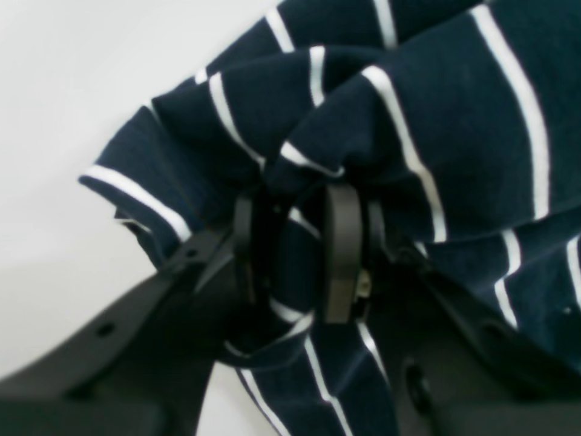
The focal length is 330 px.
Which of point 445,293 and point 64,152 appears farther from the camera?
point 64,152

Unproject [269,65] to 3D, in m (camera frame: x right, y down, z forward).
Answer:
(-0.006, -0.045, 0.099)

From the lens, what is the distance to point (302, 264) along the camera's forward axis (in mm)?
98

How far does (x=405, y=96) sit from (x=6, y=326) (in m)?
0.187

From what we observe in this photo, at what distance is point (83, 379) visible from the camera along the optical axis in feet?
0.165

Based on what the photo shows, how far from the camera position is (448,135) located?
0.295 ft

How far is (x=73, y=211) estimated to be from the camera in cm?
12.8

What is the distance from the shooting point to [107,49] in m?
0.116

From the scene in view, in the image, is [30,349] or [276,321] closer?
[276,321]

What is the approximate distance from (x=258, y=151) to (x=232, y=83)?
0.070 ft

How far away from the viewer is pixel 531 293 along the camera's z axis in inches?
5.01

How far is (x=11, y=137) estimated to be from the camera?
0.123 metres

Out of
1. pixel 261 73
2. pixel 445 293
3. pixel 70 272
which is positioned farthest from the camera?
pixel 70 272

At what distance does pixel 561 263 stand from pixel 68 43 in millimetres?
200

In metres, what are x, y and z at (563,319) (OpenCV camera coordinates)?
(0.115, 0.043, 0.132)

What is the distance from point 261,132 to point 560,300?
5.43 inches

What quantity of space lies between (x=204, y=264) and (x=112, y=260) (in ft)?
0.222

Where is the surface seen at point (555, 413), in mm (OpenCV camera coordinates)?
(34, 25, 40)

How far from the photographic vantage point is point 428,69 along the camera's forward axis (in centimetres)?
8.8

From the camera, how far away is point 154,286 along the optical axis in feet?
0.245

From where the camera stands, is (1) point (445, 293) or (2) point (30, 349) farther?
(2) point (30, 349)

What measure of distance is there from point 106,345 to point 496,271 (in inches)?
4.71

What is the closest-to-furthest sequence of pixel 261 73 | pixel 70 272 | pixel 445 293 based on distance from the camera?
pixel 445 293 → pixel 261 73 → pixel 70 272
